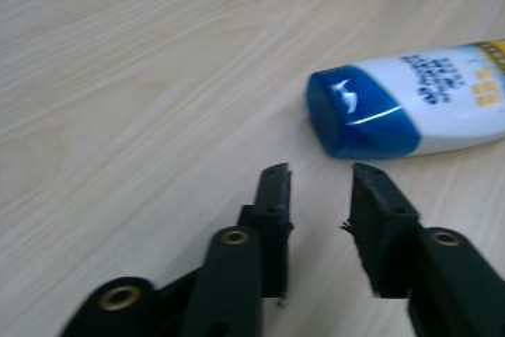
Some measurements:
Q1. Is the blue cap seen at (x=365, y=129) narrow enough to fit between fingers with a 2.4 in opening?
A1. yes

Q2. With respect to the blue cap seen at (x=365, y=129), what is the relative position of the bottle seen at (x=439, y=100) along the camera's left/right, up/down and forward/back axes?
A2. 1.5 in to the right; 0.6 in up; 0.3 in forward

